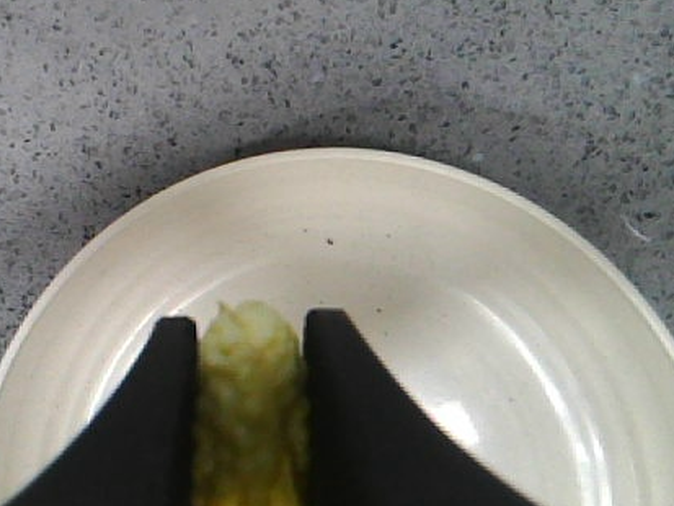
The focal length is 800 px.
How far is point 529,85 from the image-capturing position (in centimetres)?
24.6

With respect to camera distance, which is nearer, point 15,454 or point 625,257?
point 15,454

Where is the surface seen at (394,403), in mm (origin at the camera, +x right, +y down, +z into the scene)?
(6, 17, 93)

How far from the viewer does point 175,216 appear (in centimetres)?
22.3

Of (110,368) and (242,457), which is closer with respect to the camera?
(242,457)

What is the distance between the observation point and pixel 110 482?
0.075 m

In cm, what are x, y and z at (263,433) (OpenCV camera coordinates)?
(-1.0, 2.4, 11.0)

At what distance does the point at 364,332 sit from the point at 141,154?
0.086 metres

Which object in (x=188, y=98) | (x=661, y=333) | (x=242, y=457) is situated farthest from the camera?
(x=188, y=98)

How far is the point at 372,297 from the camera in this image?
0.784 feet

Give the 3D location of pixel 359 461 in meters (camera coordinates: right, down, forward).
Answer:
(0.002, 0.020, 0.083)

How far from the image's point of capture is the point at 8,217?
0.797 feet

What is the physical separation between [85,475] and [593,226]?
0.200 m

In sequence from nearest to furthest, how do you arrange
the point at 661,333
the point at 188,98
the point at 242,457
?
the point at 242,457, the point at 661,333, the point at 188,98

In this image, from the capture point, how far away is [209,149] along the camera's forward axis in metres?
0.243

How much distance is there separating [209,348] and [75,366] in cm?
12.6

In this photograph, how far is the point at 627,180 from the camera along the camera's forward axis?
0.812ft

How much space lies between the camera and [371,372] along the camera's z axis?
0.328 feet

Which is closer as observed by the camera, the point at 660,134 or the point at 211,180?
the point at 211,180

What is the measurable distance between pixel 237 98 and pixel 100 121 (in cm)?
4.4

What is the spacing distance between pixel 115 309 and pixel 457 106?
11.7 cm

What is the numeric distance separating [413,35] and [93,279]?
120mm

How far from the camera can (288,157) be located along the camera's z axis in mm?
220
